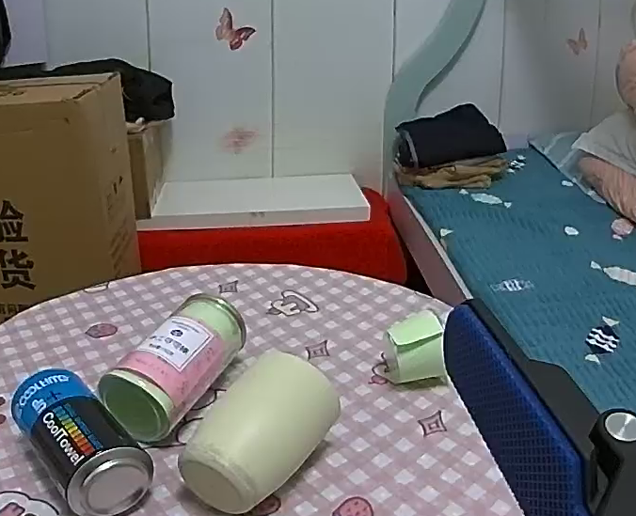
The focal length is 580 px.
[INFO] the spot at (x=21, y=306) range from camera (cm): 125.3
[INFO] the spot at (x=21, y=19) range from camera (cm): 151.5
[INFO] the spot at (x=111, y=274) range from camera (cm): 125.9
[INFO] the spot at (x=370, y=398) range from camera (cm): 49.3
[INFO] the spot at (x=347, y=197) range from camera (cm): 175.1
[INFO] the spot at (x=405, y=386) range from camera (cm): 50.5
